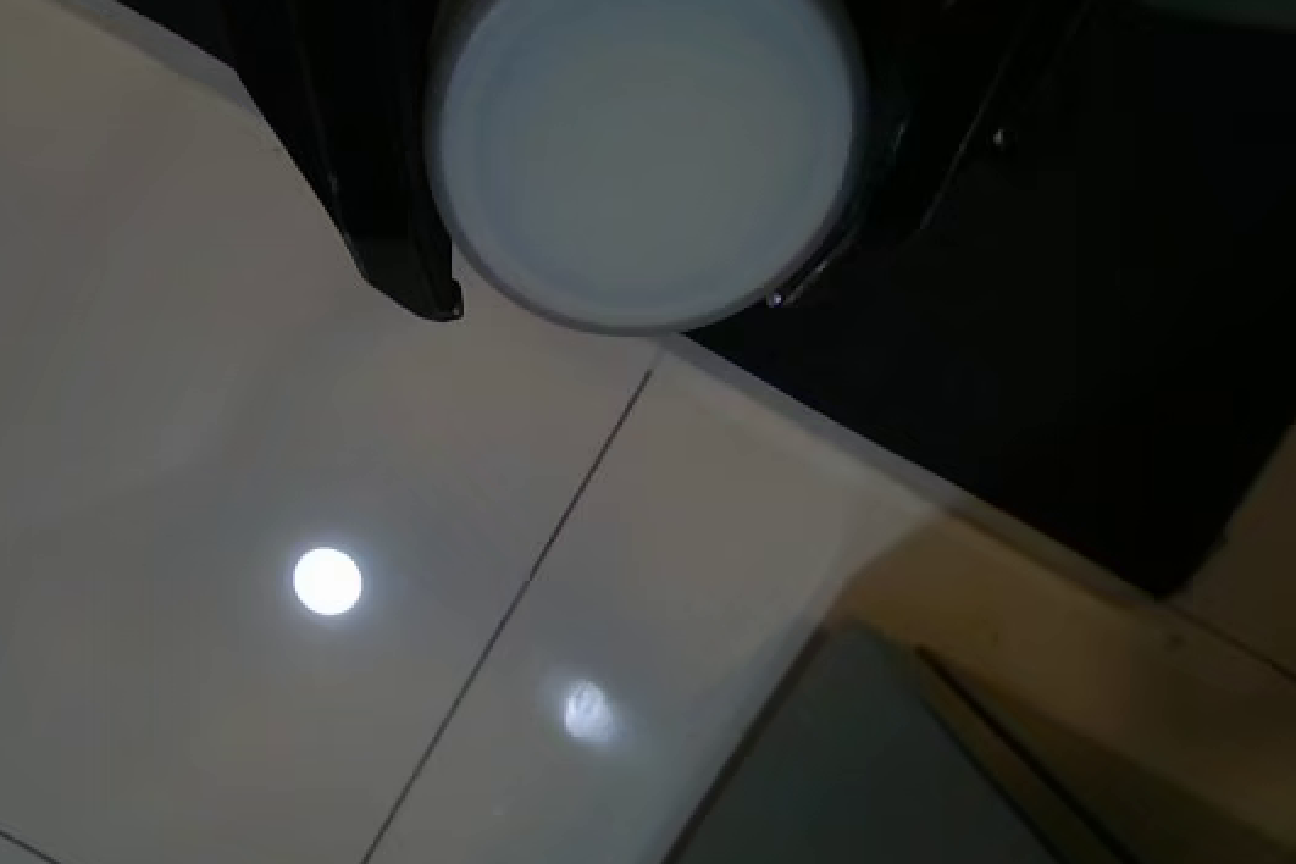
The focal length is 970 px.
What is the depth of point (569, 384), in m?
0.72
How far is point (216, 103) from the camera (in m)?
0.69
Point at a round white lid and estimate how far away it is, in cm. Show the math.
Pixel: (645, 111)
Edges: (433, 130), (855, 130)
Apparent span = 855 − 433 = 422 px
Actual span ≈ 3.1 cm
Depth = focal length × actual span ÷ apparent span = 970 × 3.1 ÷ 422 = 7.1 cm
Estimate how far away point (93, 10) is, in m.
0.69
